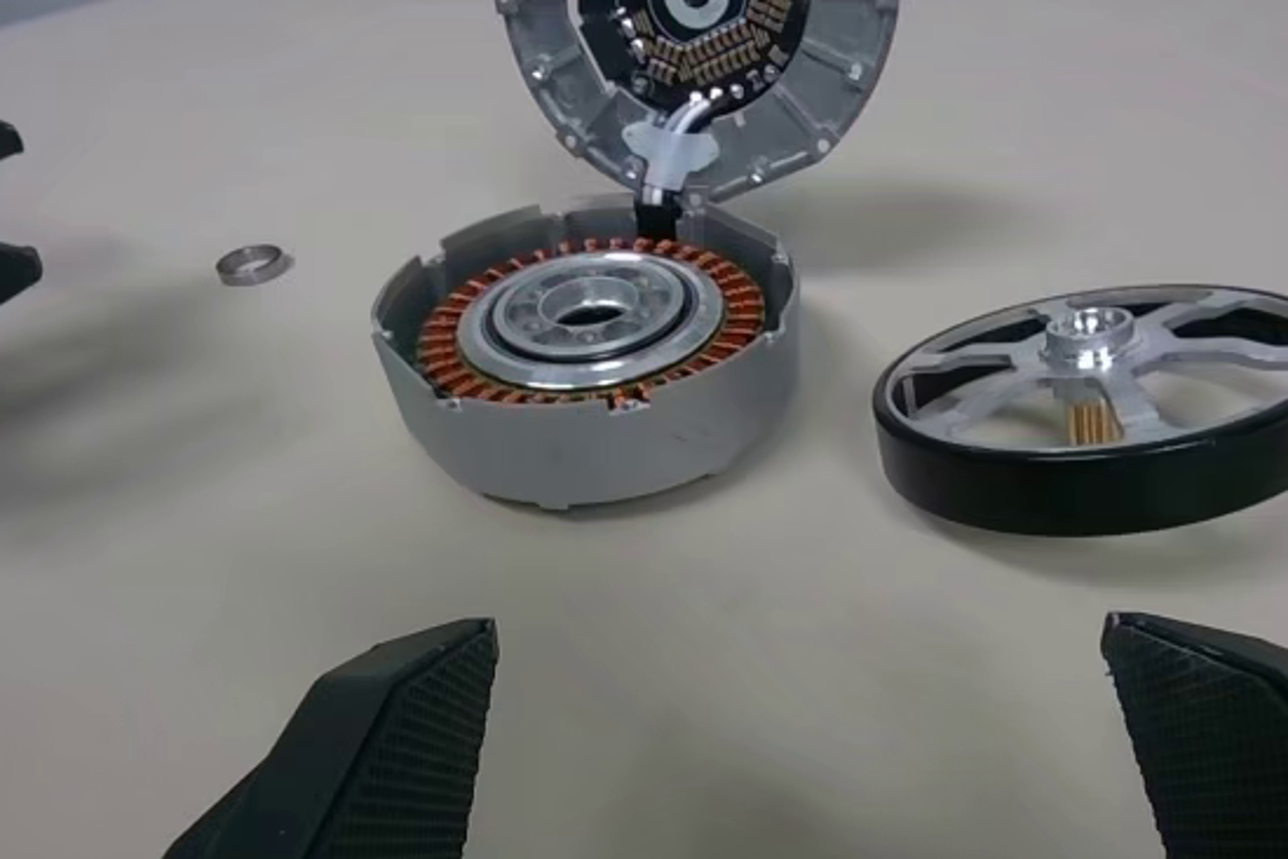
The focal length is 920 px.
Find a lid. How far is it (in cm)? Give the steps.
Pixel: (712, 90)
Endpoints: (533, 96), (869, 96)
Span in pixels = 869 - 533 = 336 px
Actual span: about 8.0 cm
Distance from the camera = focal length * actual span / span in pixels = 920 * 8.0 / 336 = 21.9 cm
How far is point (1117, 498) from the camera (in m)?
0.14
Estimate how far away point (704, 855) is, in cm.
12.4
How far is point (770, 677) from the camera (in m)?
0.15
